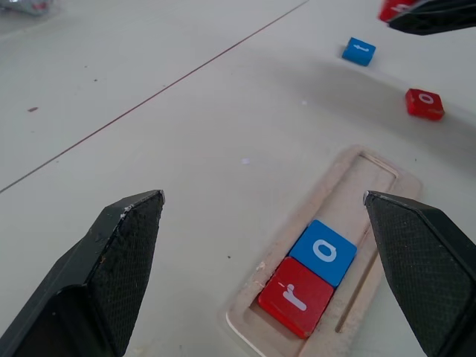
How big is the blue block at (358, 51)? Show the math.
Physical size: about 3.0 cm
Edges: (346, 47), (372, 57)
Apparent size = sqrt((372 - 346)^2 + (57 - 47)^2) = 28 px
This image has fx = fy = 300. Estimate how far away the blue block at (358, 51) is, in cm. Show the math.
Distance from the camera = focal length * physical size / apparent size = 300 * 3.0 / 28 = 32.1 cm
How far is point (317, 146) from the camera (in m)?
0.24
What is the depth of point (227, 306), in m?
0.16
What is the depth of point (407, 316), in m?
0.08
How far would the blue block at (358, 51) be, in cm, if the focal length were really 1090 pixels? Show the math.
Distance from the camera = focal length * physical size / apparent size = 1090 * 3.0 / 28 = 116.8 cm
